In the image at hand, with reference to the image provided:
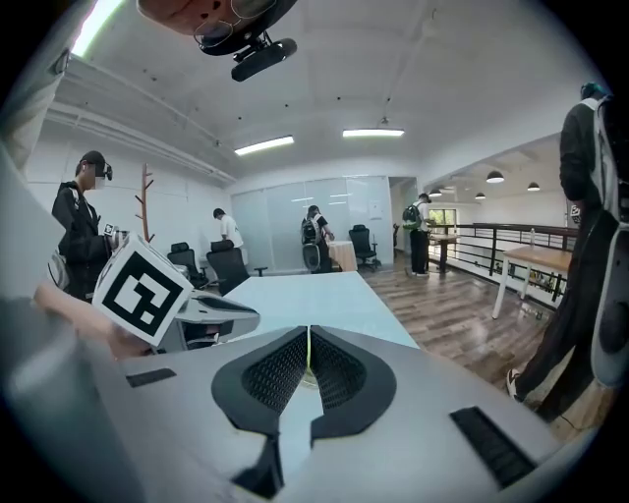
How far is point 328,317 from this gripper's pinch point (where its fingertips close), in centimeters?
44.0

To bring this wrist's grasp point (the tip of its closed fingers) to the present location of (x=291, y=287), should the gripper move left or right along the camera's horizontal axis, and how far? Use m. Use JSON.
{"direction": "left", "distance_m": 0.121}

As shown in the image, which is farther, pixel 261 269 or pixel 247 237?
pixel 247 237

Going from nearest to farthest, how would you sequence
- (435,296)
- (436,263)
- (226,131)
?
(435,296)
(226,131)
(436,263)

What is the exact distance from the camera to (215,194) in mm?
3130

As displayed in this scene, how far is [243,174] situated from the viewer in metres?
3.36

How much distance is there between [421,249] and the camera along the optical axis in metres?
2.35

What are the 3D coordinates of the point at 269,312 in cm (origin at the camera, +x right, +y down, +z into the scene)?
(-17.7, 24.8, 56.2)

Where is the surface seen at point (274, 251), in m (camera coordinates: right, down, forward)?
(-0.973, 0.011, 3.633)

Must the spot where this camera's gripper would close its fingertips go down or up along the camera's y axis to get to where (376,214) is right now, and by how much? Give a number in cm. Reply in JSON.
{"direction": "up", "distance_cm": 93.3}

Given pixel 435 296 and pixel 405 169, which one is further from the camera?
pixel 405 169

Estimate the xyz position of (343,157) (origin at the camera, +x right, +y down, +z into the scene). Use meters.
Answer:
(0.703, -2.224, 3.144)

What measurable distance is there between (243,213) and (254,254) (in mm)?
1099

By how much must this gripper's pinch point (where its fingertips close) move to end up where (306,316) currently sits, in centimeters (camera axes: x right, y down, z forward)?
(-2.1, 18.7, 41.4)

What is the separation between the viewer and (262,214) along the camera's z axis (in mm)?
3509

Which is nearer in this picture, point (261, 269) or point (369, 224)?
point (261, 269)

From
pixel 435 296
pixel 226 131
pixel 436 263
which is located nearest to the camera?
pixel 435 296

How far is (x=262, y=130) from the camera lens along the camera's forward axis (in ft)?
8.16

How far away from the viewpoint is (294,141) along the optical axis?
3067 millimetres

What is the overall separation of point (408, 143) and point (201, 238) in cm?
538.1

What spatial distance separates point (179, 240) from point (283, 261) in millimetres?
2313

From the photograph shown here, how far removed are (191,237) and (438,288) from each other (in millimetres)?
4524

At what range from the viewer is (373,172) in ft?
10.38

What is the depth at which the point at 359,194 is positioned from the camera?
3.29m

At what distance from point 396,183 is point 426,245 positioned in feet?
7.08

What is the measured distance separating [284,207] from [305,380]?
3.52 metres

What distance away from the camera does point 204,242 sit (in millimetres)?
2805
